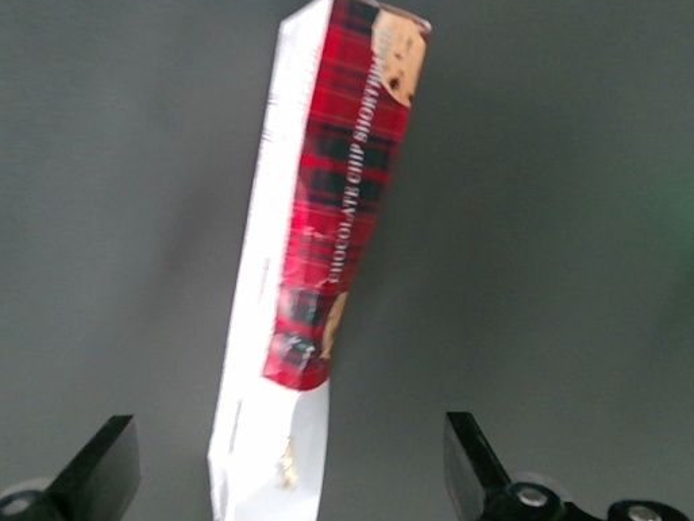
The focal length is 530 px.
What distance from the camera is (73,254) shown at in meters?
0.267

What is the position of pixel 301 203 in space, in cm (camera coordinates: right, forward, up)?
(-1.8, 20.8, 2.3)

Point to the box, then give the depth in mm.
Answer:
[323,242], 210 mm

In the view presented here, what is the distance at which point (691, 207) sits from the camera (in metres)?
0.410

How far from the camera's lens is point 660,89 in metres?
0.368

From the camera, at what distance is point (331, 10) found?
0.602 feet

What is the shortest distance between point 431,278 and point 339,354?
79 millimetres

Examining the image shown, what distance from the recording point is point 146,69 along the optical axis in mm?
254

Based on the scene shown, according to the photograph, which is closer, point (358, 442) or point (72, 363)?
point (72, 363)

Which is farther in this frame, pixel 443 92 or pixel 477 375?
pixel 477 375

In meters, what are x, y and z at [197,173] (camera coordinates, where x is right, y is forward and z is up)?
(-0.081, 0.278, 0.047)

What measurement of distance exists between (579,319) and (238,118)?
29.6 centimetres

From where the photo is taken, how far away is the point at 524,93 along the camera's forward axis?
0.335 meters

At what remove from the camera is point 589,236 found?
15.29 inches

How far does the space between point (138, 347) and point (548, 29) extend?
31.4 cm

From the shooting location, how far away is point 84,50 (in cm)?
24.2

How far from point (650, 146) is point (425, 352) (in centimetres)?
21.9

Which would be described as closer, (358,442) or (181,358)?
(181,358)
